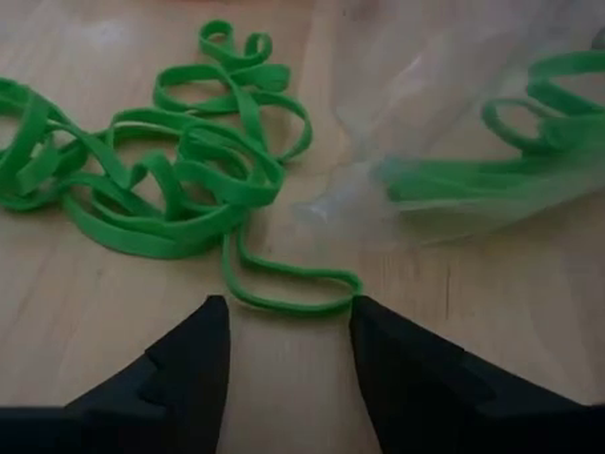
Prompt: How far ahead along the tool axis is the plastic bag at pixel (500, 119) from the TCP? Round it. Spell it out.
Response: Two inches

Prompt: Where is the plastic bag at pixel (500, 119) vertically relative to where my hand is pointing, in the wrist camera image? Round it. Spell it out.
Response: Two inches up

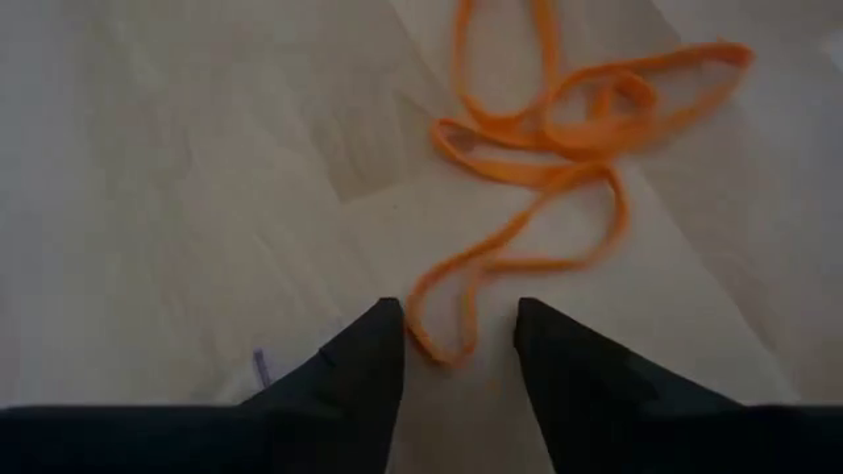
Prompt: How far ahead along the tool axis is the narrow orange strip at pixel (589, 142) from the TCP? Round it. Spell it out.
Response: One inch

